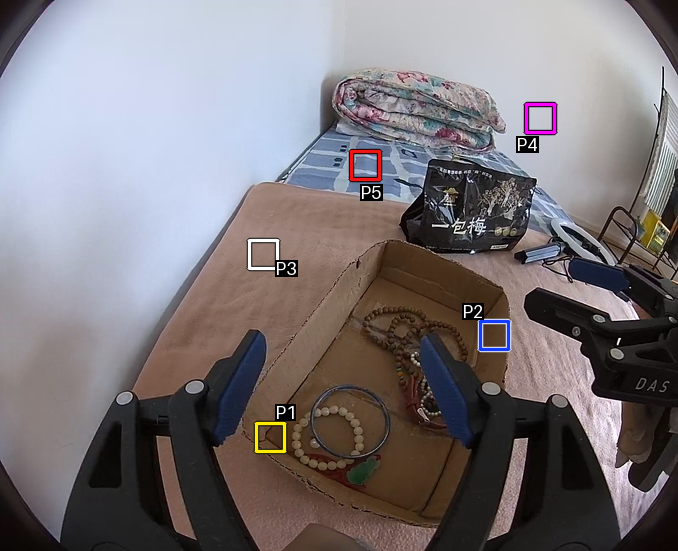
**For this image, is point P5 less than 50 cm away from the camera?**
no

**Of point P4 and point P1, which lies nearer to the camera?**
point P1

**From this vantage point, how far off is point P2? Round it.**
24 cm

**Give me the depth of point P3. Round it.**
36 cm

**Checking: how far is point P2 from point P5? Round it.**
60 cm

